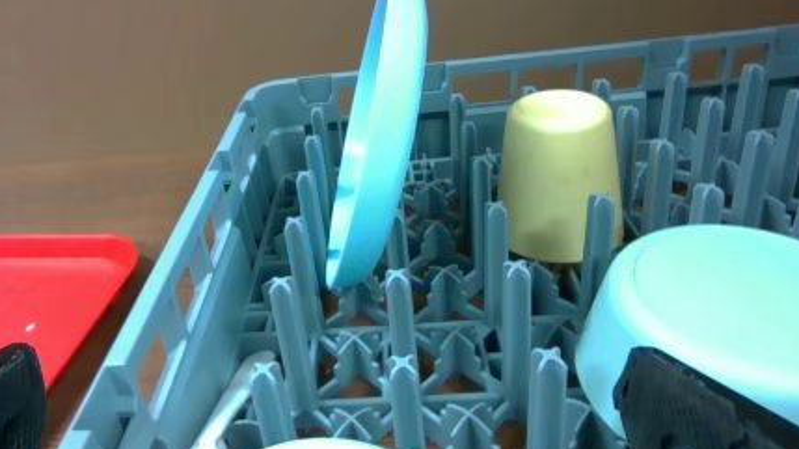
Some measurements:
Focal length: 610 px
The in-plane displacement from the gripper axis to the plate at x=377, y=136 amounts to 0.7 inches to the right and 1.1 inches down.
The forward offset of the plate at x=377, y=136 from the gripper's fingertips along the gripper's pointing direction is 6.4 inches.
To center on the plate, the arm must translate right.
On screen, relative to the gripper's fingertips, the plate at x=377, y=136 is higher.
